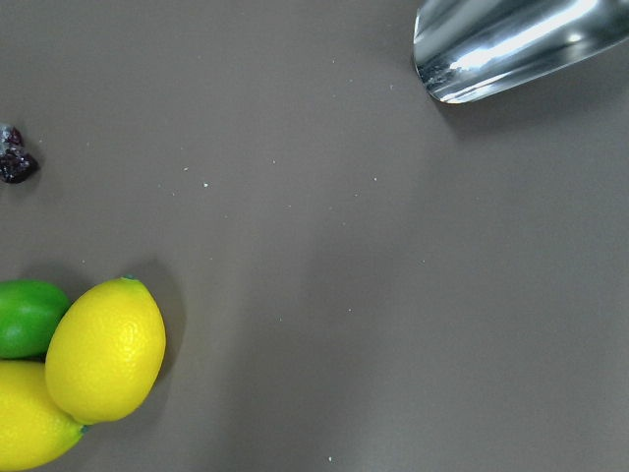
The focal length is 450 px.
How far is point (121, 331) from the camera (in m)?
0.27
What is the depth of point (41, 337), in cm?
29.5
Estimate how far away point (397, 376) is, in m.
0.29
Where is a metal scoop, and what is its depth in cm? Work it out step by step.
Pixel: (512, 38)
Opposite edges: (412, 52), (602, 52)
Size in the image = 602 − 412 = 190 px
Real size ≈ 10.8 cm
Depth = focal length × real size / size in the image = 450 × 10.8 / 190 = 25.6 cm
